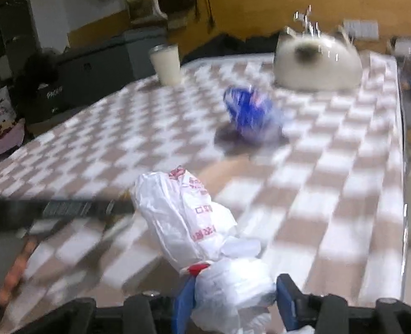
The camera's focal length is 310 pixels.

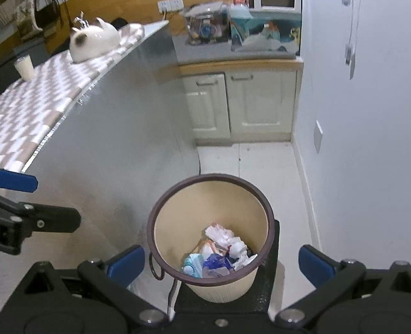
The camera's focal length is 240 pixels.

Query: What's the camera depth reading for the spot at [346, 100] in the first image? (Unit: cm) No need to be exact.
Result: 47 centimetres
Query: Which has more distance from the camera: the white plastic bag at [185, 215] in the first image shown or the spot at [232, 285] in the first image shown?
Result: The white plastic bag at [185, 215] in the first image shown
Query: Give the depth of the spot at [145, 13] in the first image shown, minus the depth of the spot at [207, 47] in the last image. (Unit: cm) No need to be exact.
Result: 55 centimetres
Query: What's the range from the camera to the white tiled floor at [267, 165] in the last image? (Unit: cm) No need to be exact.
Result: 123 centimetres
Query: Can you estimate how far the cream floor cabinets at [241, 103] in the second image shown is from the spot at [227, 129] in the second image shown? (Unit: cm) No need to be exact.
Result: 18 centimetres
